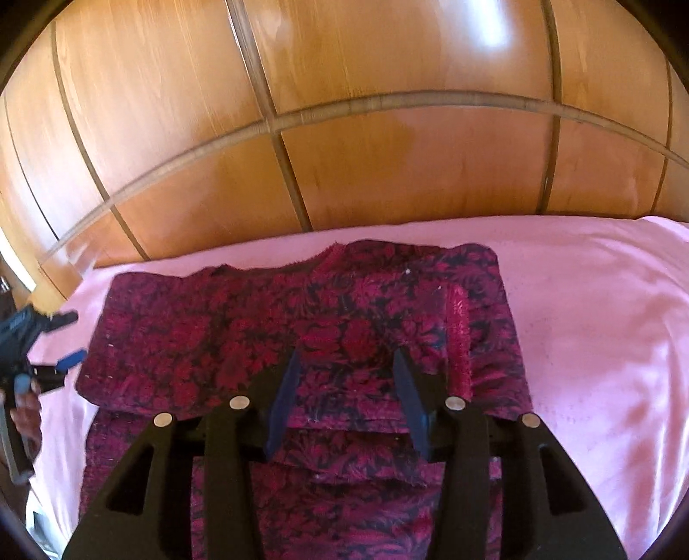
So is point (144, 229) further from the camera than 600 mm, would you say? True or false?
False
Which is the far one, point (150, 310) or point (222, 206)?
Point (222, 206) is further away.
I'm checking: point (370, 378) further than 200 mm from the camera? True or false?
False
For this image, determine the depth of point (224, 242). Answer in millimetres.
Depth: 397 mm.
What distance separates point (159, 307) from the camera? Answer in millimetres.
Approximately 190 mm.
